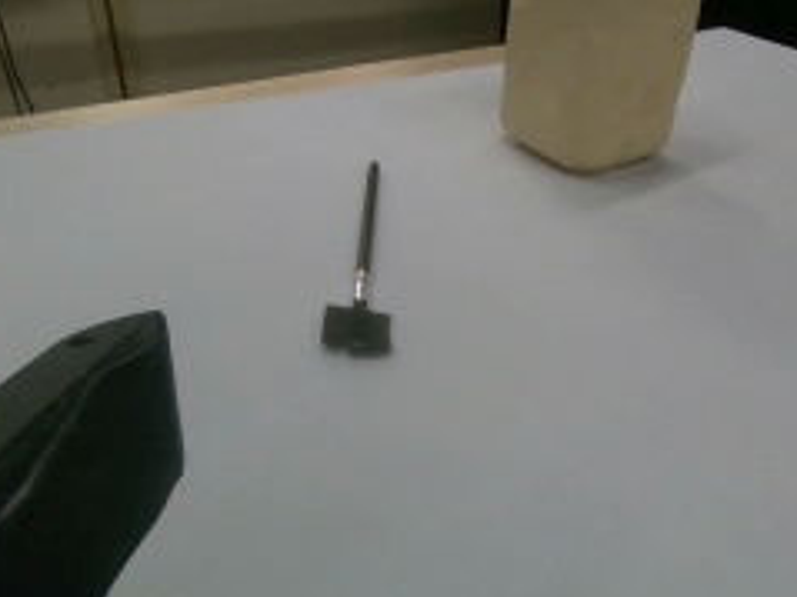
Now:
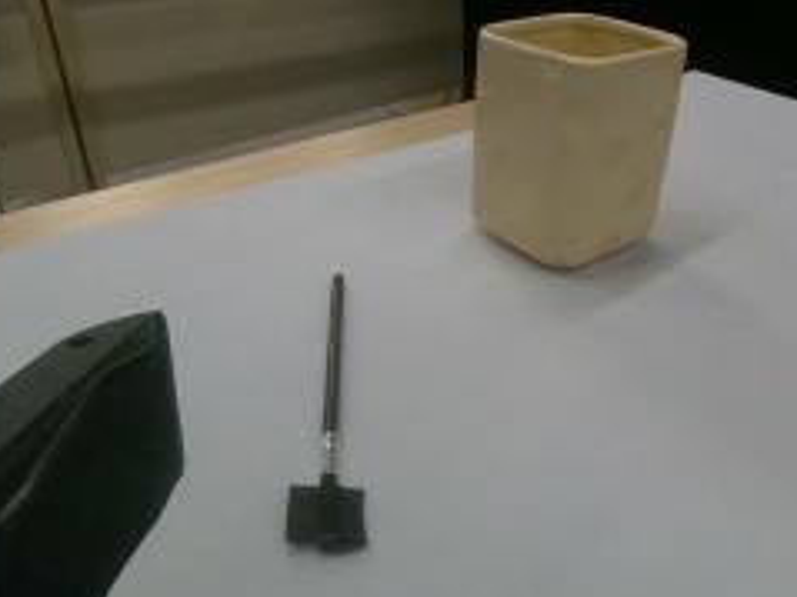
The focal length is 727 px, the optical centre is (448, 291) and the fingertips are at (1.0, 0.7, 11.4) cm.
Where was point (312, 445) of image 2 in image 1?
[346, 278]
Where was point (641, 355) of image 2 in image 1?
[648, 241]
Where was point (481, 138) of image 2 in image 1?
[513, 49]
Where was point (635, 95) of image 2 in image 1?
[657, 3]
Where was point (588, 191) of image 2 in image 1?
[608, 95]
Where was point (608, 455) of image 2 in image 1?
[612, 310]
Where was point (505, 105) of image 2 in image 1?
[538, 12]
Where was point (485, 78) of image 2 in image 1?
out of view
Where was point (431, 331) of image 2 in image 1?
[457, 210]
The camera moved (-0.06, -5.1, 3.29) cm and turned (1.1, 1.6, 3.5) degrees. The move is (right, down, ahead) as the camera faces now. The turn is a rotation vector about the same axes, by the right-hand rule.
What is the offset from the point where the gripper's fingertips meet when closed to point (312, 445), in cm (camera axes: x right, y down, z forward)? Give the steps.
Match in image 1: (346, 278)
Lens distortion: small
With the camera's turn undone = (346, 278) rotated by (-1.1, -1.6, -3.5) degrees = (325, 299)
Shift in y = 299 - 445 = -146 px
Pixels from centre = 299 - 291 = 8 px
Depth = (focal length * move down - pixels from centre * move ahead) / shift = (727 * (-5.1) - 8 * 3.29) / (-146) = (-3707.7 - 26.32) / (-146) = -3734.02 / (-146) = 25.6 cm
Right of the camera = (x - centre x) * depth / focal length = (312 - 448) * 25.6 / 727 = -4.8 cm
Down from the camera = (y - centre y) * depth / focal length = (445 - 291) * 25.6 / 727 = 5.4 cm
Offset = (right, down, depth) - fingertips = (-4.8, 5.4, 25.6) - (1.0, 0.7, 11.4) = (-5.8, 4.7, 14.2) cm
Between the fingers? no
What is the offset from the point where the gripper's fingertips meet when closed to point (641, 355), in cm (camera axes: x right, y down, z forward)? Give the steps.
Match in image 1: (648, 241)
Lens distortion: small
With the camera's turn undone = (648, 241) rotated by (-1.1, -1.6, -3.5) degrees = (623, 244)
Shift in y = 244 - 355 = -111 px
Pixels from centre = 244 - 291 = -47 px
Depth = (focal length * move down - pixels from centre * move ahead) / shift = (727 * (-5.1) - (-47) * 3.29) / (-111) = (-3707.7 - (-154.63)) / (-111) = -3553.07 / (-111) = 32.0 cm
Right of the camera = (x - centre x) * depth / focal length = (641 - 448) * 32.0 / 727 = 8.5 cm
Down from the camera = (y - centre y) * depth / focal length = (355 - 291) * 32.0 / 727 = 2.8 cm
Offset = (right, down, depth) - fingertips = (8.5, 2.8, 32.0) - (1.0, 0.7, 11.4) = (7.5, 2.1, 20.6) cm
Between the fingers? no
